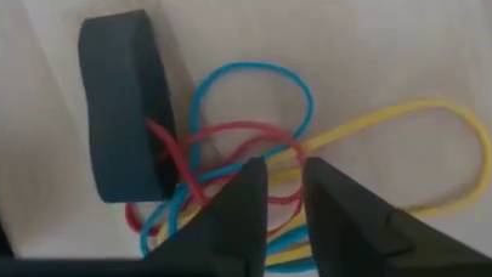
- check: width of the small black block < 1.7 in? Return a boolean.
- true
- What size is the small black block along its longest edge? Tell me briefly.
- Lengthwise, the small black block comes in at around 2.3 in.
